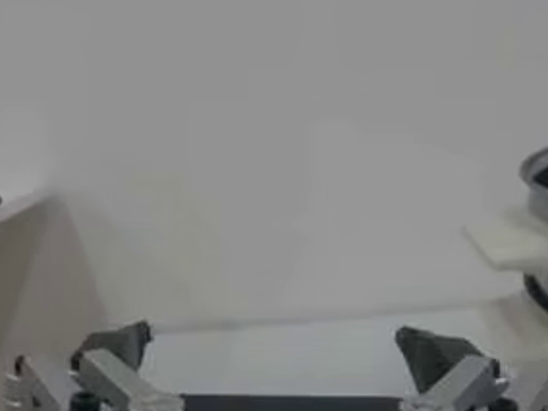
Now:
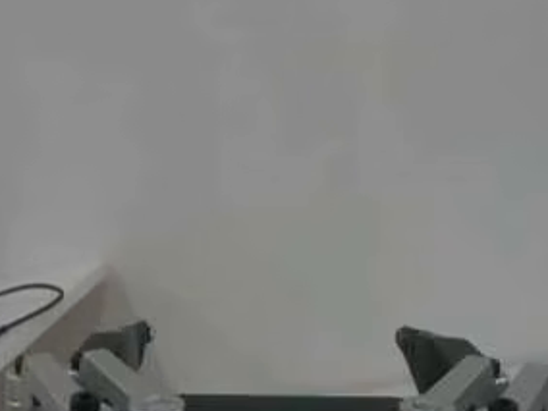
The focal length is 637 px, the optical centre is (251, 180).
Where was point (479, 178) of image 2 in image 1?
[405, 129]
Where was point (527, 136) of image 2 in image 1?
[453, 93]
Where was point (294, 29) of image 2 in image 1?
out of view
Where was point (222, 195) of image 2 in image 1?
[165, 127]
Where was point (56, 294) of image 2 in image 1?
out of view
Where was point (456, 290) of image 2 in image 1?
[375, 233]
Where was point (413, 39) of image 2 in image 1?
out of view
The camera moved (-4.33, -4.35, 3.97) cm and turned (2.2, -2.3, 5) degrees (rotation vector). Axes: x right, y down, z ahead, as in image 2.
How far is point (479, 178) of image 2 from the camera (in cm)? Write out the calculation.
Match in image 1: (405, 129)
Lens distortion: small
With the camera's turn undone = (405, 129) rotated by (-2.2, 2.3, -5) degrees = (428, 139)
Shift in x = 428 - 479 = -51 px
Pixels from centre = 428 - 251 = 177 px
Depth = (focal length · move right - pixels from centre · move ahead) / shift = (637 · (-4.33) - 177 · 3.97) / (-51) = (-2758.21 - 702.69) / (-51) = -3460.9 / (-51) = 67.9 cm
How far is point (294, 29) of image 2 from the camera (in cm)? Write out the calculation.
Match in image 1: out of view, so can't triangulate
Estimated depth ≈ 69.2 cm
